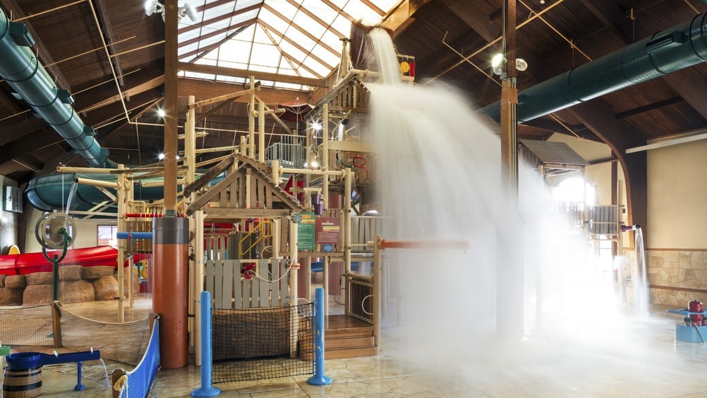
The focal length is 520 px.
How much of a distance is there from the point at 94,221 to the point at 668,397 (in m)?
28.0

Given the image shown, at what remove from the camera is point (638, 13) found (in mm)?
13695

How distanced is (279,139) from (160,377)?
22008mm

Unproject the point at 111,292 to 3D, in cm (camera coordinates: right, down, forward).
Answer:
(-857, 330, 1852)

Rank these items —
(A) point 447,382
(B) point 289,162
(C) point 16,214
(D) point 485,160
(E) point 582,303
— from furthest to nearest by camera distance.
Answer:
(C) point 16,214
(B) point 289,162
(E) point 582,303
(D) point 485,160
(A) point 447,382

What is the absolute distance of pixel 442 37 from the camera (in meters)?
17.3

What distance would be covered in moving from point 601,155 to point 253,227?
14915 mm

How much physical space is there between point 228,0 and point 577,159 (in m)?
12.9

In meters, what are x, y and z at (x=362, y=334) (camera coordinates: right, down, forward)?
(0.17, 2.53, 9.80)

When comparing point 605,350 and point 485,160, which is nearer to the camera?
point 605,350

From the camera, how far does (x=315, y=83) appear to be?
22078 mm

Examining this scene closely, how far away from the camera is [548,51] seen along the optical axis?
1653cm

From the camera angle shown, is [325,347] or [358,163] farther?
[358,163]

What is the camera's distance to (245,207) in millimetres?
8711

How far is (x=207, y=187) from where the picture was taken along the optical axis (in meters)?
11.7

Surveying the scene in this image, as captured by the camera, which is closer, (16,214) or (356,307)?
(356,307)

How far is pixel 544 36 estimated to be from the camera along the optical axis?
52.0ft

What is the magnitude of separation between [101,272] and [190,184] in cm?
1156

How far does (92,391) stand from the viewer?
7.23m

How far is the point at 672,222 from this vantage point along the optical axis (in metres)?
17.5

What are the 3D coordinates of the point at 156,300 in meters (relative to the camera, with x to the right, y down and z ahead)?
(-3.22, 1.66, 8.55)

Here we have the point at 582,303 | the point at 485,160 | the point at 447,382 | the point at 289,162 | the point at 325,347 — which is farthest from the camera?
the point at 289,162

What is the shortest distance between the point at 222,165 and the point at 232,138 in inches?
786
